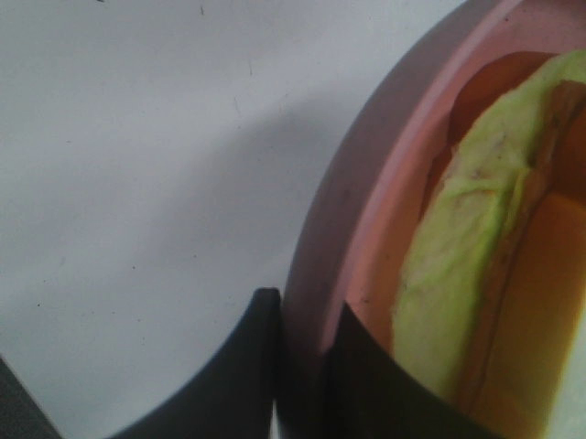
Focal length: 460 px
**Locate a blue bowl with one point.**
I can't spot any blue bowl.

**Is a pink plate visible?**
Yes

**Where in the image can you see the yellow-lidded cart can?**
I can't see the yellow-lidded cart can here.

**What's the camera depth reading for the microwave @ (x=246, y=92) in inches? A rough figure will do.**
I can't spot any microwave.

